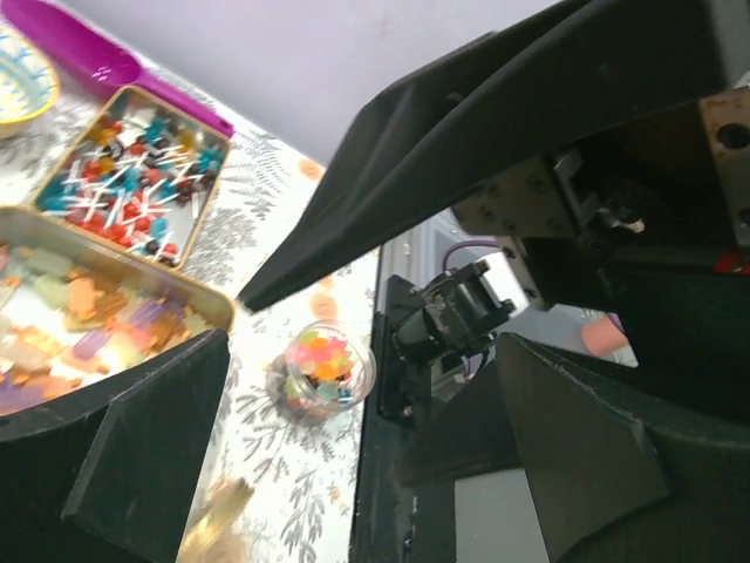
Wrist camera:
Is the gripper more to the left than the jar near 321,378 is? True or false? False
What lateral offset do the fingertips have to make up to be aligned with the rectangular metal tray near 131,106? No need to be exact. 9 inches to the left
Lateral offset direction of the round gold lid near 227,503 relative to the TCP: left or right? Left
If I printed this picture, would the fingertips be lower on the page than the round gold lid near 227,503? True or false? False
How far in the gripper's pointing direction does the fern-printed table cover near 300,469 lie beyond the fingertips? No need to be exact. 2 inches
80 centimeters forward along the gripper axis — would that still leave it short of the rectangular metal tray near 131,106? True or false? False
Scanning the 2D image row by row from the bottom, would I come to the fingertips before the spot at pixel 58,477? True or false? False
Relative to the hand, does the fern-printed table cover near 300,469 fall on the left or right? Left
